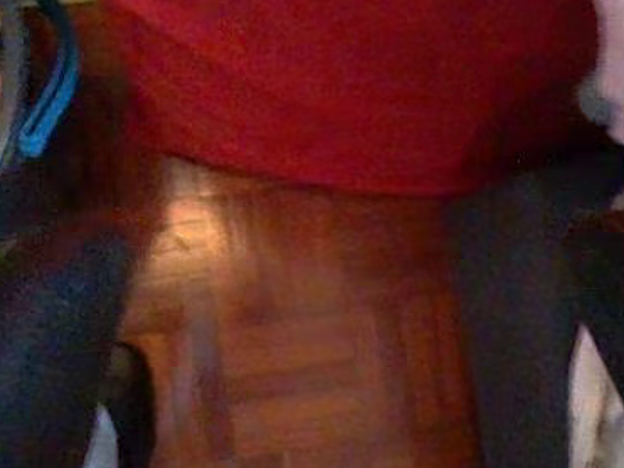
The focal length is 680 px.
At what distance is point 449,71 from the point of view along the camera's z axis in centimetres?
40.6

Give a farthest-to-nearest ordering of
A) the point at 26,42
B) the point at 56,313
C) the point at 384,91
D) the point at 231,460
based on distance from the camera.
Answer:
the point at 231,460 > the point at 384,91 > the point at 26,42 > the point at 56,313

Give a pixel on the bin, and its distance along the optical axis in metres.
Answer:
(14,81), 0.357 metres

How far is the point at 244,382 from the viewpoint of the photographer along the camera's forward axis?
0.636 m

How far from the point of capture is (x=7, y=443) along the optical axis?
0.068 m

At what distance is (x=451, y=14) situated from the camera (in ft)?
1.144

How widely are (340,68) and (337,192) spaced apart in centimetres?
26.1

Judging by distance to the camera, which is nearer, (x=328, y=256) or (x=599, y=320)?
(x=599, y=320)

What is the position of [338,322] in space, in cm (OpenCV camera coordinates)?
(2.5, 8.4, 64.5)

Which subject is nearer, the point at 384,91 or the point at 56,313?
the point at 56,313

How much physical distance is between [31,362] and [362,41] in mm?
327

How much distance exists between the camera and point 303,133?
493 mm

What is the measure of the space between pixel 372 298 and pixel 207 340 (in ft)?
0.522

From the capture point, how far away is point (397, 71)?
1.319ft

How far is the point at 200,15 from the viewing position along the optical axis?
1.170 feet

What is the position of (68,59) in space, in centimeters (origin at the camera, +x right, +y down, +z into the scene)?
(-14.3, -10.2, 40.4)

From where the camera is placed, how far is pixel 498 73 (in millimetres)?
414
